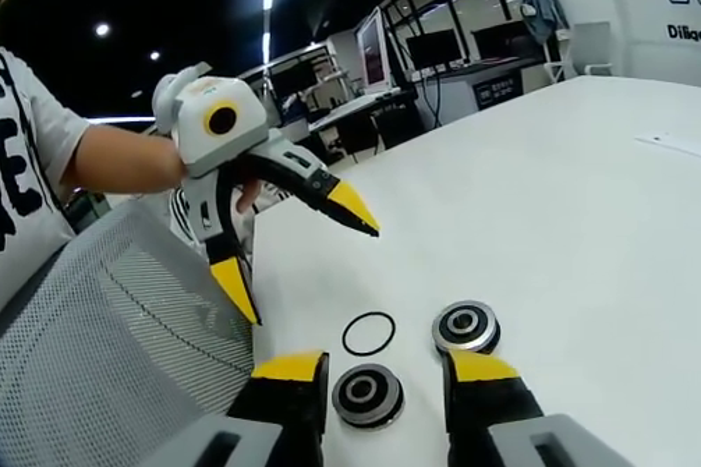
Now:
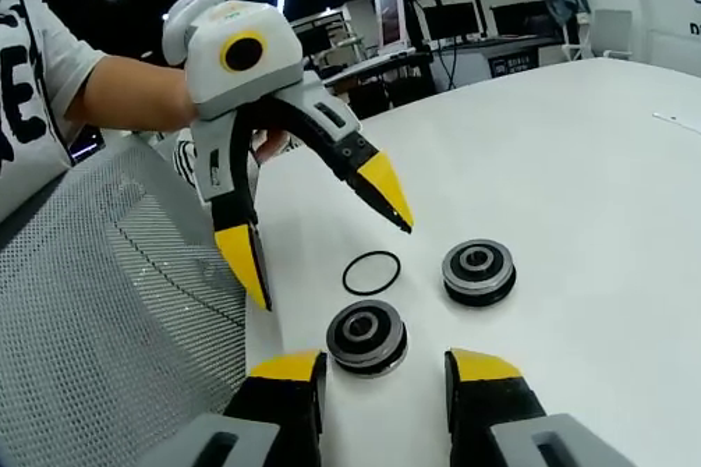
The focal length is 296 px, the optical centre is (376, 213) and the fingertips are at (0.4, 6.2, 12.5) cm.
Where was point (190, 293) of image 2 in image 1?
[198, 347]
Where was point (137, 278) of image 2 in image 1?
[148, 338]
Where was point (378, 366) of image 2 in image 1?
[379, 422]
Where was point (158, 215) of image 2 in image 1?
[160, 275]
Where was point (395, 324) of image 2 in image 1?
[391, 383]
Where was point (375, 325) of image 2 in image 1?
[374, 387]
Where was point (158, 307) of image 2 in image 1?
[170, 364]
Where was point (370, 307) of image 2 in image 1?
[368, 371]
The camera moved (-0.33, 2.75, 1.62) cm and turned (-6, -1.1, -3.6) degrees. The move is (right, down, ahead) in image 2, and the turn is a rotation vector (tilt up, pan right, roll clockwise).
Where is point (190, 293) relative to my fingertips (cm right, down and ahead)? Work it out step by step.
In image 1: (198, 347)
Lens distortion: too large to triangulate
Depth by eye ≈ 19.7 cm
Right of the camera ≈ -14.9 cm
Down from the camera ≈ 6.4 cm
Offset = (right, down, depth) - fingertips = (-14.9, 6.4, 19.7) - (0.4, 6.2, 12.5) = (-15.3, 0.2, 7.2) cm
Between the fingers? no
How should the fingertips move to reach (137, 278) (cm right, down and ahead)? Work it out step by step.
In image 1: (148, 338)
Lens distortion: too large to triangulate
Depth by eye ≈ 16.1 cm
Right of the camera ≈ -17.6 cm
Down from the camera ≈ 4.8 cm
Offset = (right, down, depth) - fingertips = (-17.6, 4.8, 16.1) - (0.4, 6.2, 12.5) = (-18.0, -1.4, 3.6) cm
Between the fingers? no
